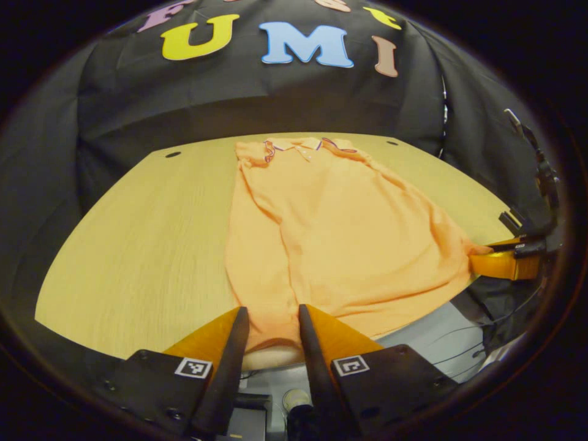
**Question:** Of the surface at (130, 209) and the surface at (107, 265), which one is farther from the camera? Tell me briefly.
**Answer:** The more distant is the surface at (130, 209).

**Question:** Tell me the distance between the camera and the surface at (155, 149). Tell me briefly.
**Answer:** I'd say 25.3 inches.

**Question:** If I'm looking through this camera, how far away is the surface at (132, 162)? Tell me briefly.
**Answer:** Looks like 24.9 inches.

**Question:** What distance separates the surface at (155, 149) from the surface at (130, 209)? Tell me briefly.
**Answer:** About 22.3 inches, straight-line.

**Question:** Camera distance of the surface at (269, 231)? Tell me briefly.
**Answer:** It's roughly 9.9 inches from the lens.

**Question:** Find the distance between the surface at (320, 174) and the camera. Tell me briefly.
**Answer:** Around 15.8 inches.

